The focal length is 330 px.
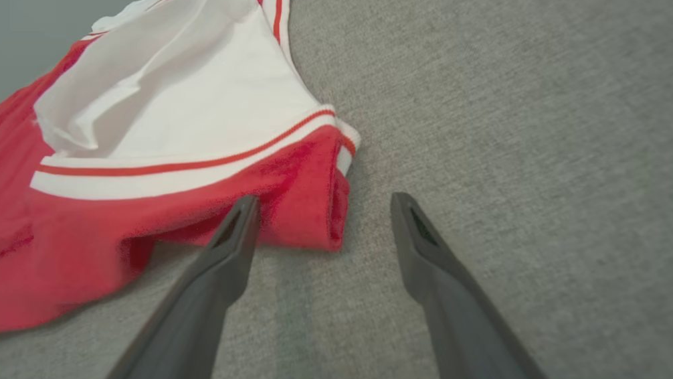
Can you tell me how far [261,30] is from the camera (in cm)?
15.7

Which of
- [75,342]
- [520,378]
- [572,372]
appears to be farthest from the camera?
[75,342]

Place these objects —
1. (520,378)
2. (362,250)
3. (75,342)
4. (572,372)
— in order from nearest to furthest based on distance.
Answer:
(520,378) → (572,372) → (362,250) → (75,342)

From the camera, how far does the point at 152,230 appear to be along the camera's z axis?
114 mm

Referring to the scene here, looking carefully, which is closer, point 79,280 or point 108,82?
point 79,280

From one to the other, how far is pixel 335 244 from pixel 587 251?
6.7 cm

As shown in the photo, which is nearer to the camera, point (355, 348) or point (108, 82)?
point (355, 348)

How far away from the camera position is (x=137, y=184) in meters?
0.122

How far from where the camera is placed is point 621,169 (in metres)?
0.094

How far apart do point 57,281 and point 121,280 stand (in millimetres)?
28

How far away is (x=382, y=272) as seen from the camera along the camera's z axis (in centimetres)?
10.3

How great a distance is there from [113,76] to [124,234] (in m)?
0.083

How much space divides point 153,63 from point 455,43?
0.133m

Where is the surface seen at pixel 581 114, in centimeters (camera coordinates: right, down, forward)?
(7.4, -2.3, 10.3)

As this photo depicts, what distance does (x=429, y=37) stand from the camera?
0.436 feet

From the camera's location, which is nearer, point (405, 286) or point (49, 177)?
point (405, 286)

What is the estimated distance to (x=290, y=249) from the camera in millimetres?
114

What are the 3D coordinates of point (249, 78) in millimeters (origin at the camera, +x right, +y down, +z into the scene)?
(-38, -49, 141)

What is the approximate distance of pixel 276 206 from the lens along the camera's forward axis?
106 mm

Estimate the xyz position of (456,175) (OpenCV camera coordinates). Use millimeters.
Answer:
(38, -4, 107)

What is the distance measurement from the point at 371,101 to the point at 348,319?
0.258 ft

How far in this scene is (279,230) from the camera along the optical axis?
0.106 meters

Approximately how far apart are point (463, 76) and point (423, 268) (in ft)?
0.246
